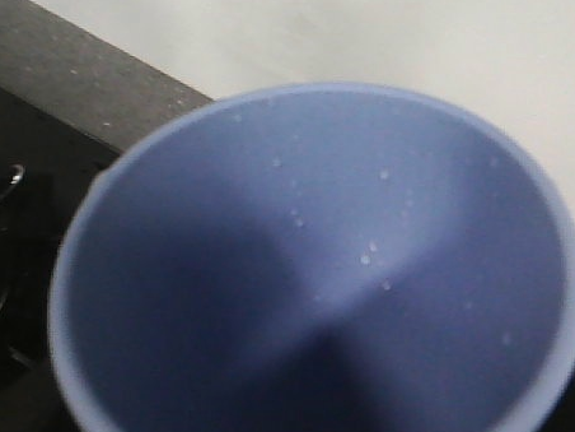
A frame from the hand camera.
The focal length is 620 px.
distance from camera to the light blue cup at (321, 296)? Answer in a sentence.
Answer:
The depth is 13.8 centimetres.
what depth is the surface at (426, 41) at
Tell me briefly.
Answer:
About 40.2 centimetres from the camera.
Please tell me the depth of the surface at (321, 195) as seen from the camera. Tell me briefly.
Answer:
Roughly 12.4 centimetres.
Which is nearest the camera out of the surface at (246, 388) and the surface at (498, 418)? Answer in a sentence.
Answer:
That would be the surface at (498, 418).
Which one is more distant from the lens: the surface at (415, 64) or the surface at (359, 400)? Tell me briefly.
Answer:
The surface at (415, 64), by depth.
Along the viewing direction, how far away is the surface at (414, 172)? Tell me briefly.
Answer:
Estimated at 11.3 centimetres.
